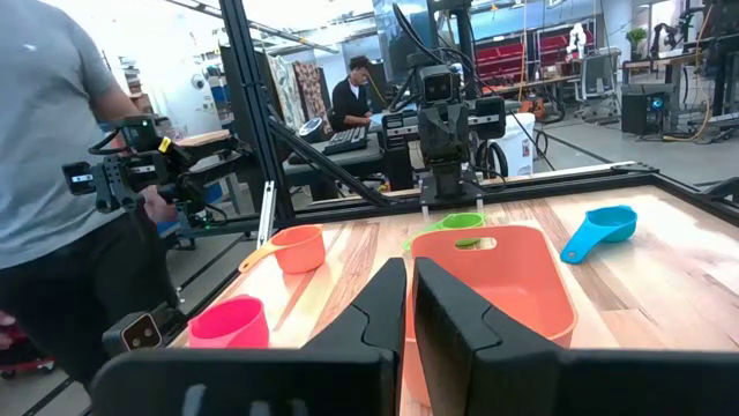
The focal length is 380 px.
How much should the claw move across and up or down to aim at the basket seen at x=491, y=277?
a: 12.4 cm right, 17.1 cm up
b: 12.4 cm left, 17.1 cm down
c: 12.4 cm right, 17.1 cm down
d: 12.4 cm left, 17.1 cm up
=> c: 12.4 cm right, 17.1 cm down
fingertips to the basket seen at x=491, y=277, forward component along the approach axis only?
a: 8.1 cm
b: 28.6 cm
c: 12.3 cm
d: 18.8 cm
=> b: 28.6 cm
